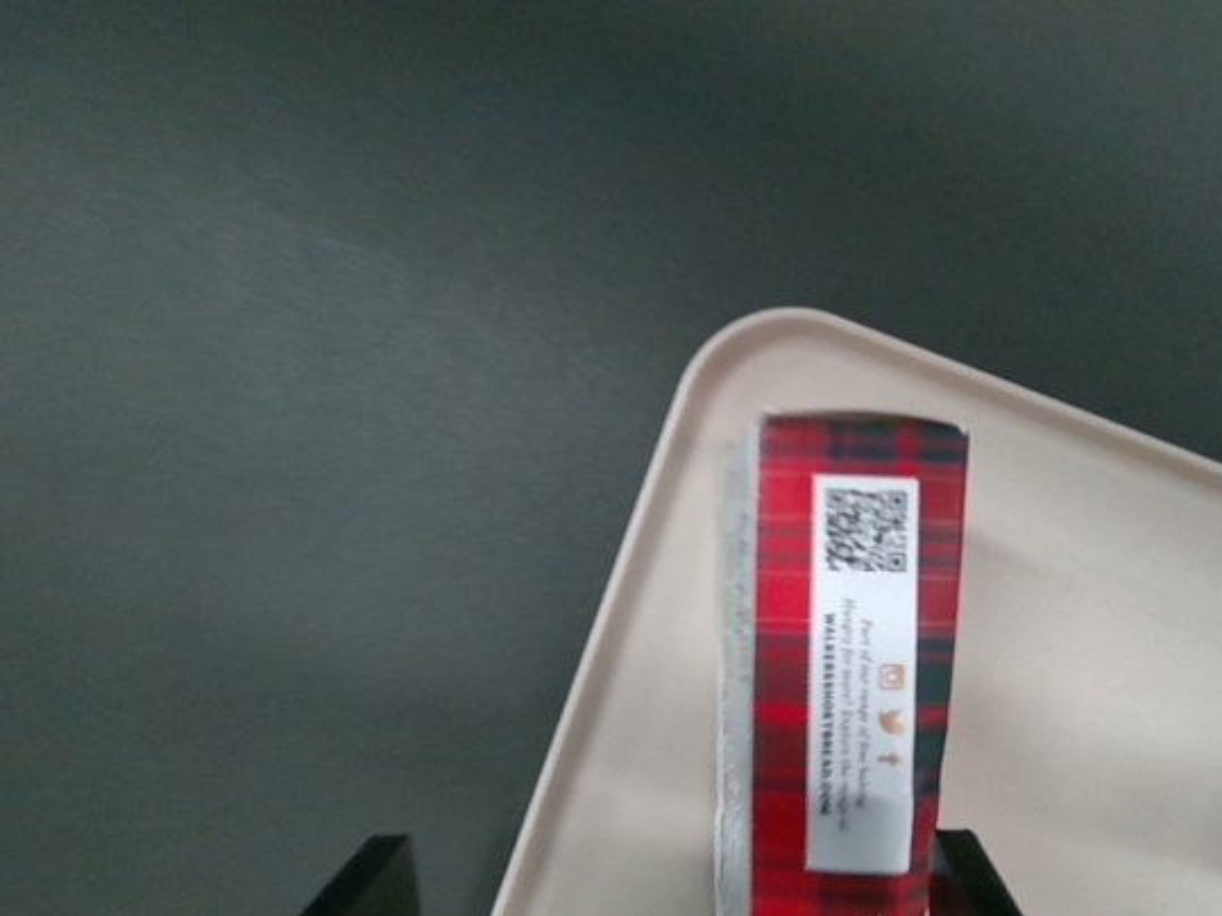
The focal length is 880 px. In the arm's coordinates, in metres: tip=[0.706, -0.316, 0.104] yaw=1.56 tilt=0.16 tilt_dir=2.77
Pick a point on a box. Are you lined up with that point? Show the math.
Box: pixel (853, 751)
Spot straight below the gripper: (670, 728)
Offset right in the image ≈ 0.030 m
Offset up in the image ≈ 0.021 m, ignoring height (the point only appears below the landing spot because of the viewpoint)
Image right, in the arm's axes = (cos(yaw), sin(yaw)) = (cos(1.56), sin(1.56)) = (0.011, 1.000)
Image up, in the arm's axes = (-sin(yaw), cos(yaw)) = (-1.000, 0.011)
Move = offset right * image right + offset up * image up = 0.030 * (0.011, 1.000) + 0.021 * (-1.000, 0.011) = (-0.021, 0.030) m
New position = tip + move = (0.706, -0.316) + (-0.021, 0.030) = (0.685, -0.286) m
Length of the move = sqrt((-0.021)^2 + 0.030^2) = 0.037 m
Lined up (within 0.02 m)? 0.037 >= 0.02, so no
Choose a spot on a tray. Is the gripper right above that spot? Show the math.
Tray: pixel (1132, 681)
Spot straight below the gripper: (670, 728)
Offset right in the image ≈ 0.141 m
Offset up in the image ≈ 0.012 m
Image right, in the arm's axes = (cos(yaw), sin(yaw)) = (cos(1.56), sin(1.56)) = (0.011, 1.000)
Image up, in the arm's axes = (-sin(yaw), cos(yaw)) = (-1.000, 0.011)
Move = offset right * image right + offset up * image up = 0.141 * (0.011, 1.000) + 0.012 * (-1.000, 0.011) = (-0.010, 0.141) m
New position = tip + move = (0.706, -0.316) + (-0.010, 0.141) = (0.696, -0.175) m
Length of the move = sqrt((-0.010)^2 + 0.141^2) = 0.141 m
Lined up (within 0.02 m)? 0.141 >= 0.02, so no
